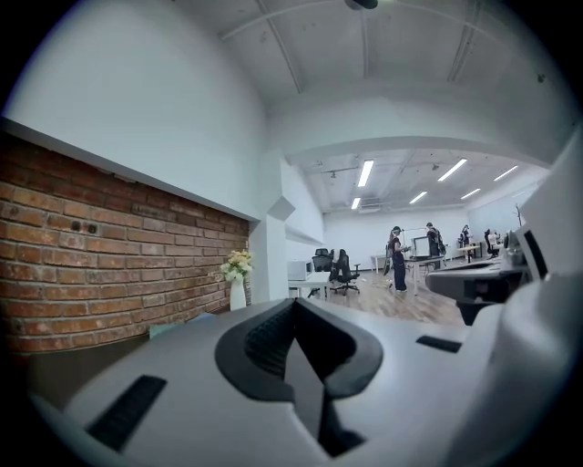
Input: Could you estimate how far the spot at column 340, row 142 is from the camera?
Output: The depth is 100.7 centimetres.
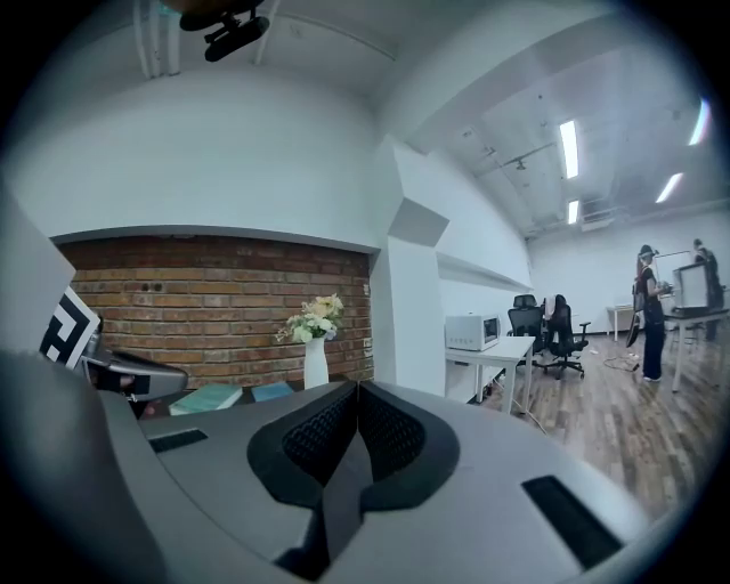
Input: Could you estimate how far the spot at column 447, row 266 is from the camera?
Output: The depth is 124.9 centimetres.
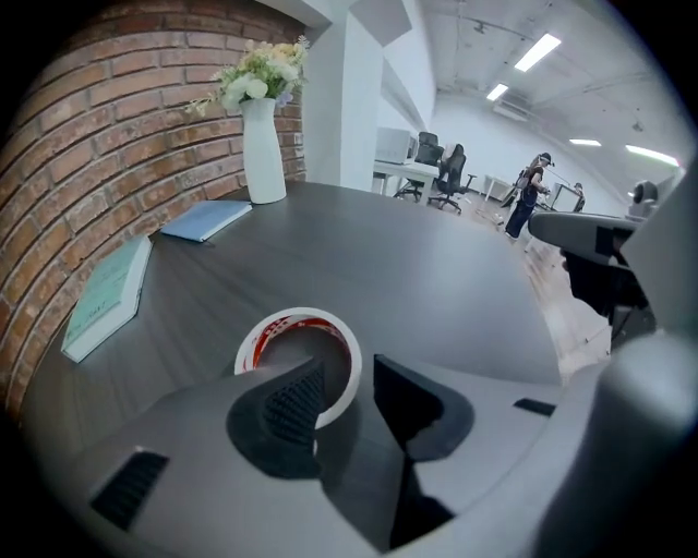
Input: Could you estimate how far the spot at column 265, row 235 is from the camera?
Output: The depth is 24.6 centimetres.
